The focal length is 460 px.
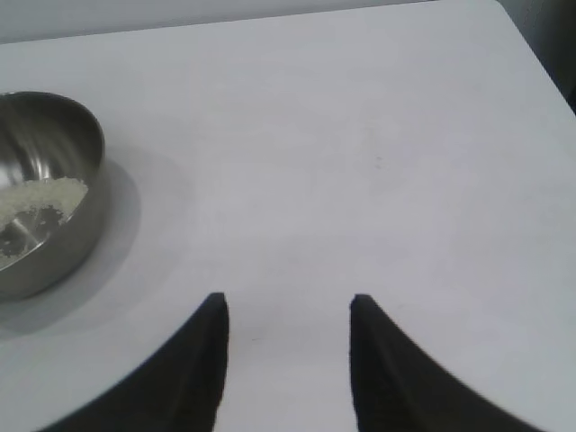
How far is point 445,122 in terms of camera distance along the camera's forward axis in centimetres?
46.6

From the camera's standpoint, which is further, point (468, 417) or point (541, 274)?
point (541, 274)

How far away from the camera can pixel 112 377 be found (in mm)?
333

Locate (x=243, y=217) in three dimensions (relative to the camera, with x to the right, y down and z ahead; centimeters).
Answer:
(-4.3, 1.0, 41.4)

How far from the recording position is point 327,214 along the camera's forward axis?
407mm

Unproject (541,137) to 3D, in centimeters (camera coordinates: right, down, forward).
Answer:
(23.6, -6.5, 44.0)

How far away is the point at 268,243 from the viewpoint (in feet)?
1.29

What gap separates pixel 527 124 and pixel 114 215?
0.40m

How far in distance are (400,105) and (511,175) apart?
0.447 feet

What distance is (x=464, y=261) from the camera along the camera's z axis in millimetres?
364

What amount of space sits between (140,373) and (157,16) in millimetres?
702

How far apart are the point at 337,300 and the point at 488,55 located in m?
0.35

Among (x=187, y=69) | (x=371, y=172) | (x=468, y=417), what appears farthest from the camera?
(x=187, y=69)

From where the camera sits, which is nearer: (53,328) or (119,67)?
(53,328)

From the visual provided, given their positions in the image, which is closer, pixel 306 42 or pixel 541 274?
pixel 541 274

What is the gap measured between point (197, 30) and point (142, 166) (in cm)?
25.8

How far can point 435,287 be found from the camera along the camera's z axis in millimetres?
352

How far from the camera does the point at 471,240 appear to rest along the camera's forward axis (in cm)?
37.6

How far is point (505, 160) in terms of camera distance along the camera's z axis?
1.397 ft

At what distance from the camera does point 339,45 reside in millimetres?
574

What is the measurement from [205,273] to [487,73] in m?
0.37

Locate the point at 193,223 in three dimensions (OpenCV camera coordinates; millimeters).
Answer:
(-87, 16, 415)

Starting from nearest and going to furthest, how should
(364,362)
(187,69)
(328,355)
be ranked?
(364,362) → (328,355) → (187,69)
